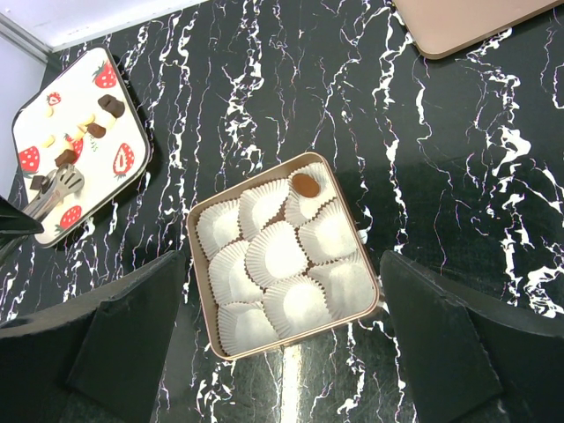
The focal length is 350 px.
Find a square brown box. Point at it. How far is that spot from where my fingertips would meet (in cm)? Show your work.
Where the fingertips would meet: pixel (281, 260), depth: about 14.9 cm
Square brown box: pixel (280, 171), depth: about 41.0 cm
Ahead = object depth - fingertip depth = 41.0 - 14.9 = 26.1 cm
Right of the fingertips: about -0.4 cm
Down from the fingertips: about -7.1 cm
Total distance = sqrt(ahead^2 + right^2 + down^2) = sqrt(26.1^2 + (-0.4)^2 + (-7.1)^2) = 27.1 cm
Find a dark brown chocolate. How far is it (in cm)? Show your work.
Location: (67, 156)
Edges: (58, 166), (73, 151)
Span in the image = sqrt((73 - 58)^2 + (166 - 151)^2) = 21 px
Physical span: about 3.7 cm
Depth = focal length * physical span / span in the image = 350 * 3.7 / 21 = 61.7 cm
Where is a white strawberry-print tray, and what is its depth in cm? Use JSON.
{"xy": [110, 160], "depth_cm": 58.0}
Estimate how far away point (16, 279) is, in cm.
58.9
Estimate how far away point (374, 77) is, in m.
0.446
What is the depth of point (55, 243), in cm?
56.5
